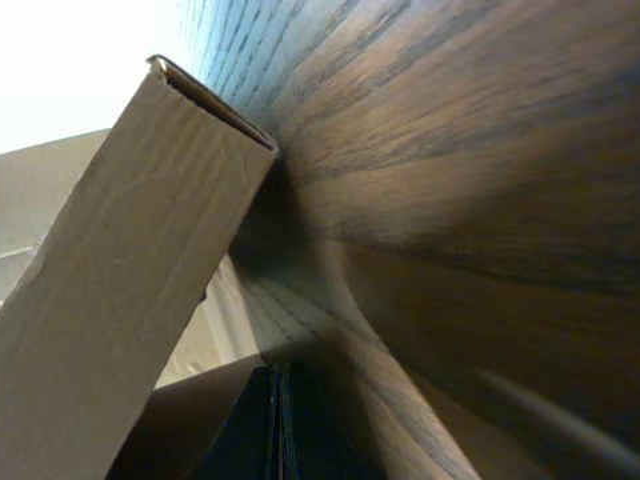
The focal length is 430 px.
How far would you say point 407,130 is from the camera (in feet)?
0.202

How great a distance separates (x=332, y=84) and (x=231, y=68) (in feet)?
0.277

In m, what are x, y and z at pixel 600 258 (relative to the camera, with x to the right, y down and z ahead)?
(0.025, 0.002, 0.041)

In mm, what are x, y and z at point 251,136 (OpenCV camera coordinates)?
(-17, -25, 103)

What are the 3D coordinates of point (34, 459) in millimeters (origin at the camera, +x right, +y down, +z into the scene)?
(-58, 45, 82)

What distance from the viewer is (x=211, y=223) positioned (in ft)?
0.316

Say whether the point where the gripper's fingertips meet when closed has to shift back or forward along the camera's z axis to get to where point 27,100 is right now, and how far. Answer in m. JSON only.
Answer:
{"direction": "forward", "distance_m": 0.552}

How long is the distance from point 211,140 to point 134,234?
0.027 metres

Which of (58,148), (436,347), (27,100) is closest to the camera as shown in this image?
(436,347)

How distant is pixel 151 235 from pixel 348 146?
0.046 metres

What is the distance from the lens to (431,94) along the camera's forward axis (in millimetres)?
55

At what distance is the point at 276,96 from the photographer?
0.111m

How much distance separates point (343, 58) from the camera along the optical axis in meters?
0.072

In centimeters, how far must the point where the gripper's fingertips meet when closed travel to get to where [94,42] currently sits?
61.0

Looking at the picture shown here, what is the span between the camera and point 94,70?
62.1 cm

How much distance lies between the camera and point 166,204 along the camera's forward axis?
0.092 meters

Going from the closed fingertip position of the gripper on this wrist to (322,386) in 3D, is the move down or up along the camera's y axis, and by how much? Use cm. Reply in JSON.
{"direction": "down", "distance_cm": 1.9}

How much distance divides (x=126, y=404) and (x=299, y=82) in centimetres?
7.9

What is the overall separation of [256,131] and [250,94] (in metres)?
0.038

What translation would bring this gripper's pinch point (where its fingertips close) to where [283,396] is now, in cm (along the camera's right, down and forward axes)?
(0.3, -0.7, -1.9)

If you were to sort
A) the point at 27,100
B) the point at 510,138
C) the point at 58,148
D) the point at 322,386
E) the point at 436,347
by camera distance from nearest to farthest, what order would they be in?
the point at 510,138 < the point at 436,347 < the point at 322,386 < the point at 27,100 < the point at 58,148

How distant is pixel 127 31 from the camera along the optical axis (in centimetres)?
54.5

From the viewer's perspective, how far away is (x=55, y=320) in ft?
0.272

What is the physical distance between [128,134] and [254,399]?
0.196 feet

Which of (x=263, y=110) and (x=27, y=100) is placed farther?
(x=27, y=100)

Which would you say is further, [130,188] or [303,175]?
[303,175]

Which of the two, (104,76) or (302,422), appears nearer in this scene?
(302,422)
